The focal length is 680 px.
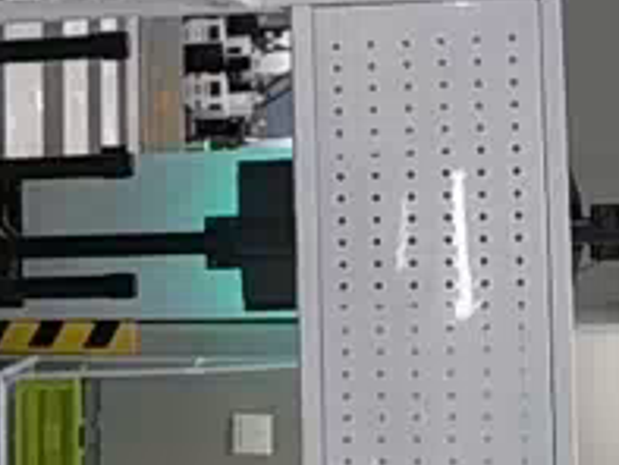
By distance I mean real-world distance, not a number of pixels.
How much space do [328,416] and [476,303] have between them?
0.135 m

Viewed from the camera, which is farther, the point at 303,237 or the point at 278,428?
the point at 278,428

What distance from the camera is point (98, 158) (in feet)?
5.308

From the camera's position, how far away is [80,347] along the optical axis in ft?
6.683

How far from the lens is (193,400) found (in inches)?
82.51

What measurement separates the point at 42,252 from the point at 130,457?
38.36 inches

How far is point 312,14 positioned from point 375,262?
190 millimetres

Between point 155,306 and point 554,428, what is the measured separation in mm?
1730

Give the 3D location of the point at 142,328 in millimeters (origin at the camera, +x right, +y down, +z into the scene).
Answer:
(-529, 306, 2113)

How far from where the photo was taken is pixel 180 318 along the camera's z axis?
2.130m

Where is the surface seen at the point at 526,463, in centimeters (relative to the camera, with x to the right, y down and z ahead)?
(15.0, 16.4, 52.4)

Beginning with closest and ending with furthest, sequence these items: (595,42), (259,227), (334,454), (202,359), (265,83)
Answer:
(334,454), (259,227), (202,359), (595,42), (265,83)

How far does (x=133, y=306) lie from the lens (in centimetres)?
212.2

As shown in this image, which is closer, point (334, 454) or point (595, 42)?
point (334, 454)

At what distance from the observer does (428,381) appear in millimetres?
521

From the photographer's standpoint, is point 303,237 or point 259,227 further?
point 259,227

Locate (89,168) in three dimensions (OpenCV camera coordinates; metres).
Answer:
(-0.540, -0.158, 1.609)

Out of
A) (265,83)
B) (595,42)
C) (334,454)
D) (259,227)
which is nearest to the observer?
(334,454)

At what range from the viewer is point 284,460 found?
209.7cm

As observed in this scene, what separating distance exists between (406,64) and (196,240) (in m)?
0.928

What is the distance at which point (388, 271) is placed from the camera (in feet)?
1.709

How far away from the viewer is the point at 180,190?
85.52 inches

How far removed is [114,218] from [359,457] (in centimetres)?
178.5
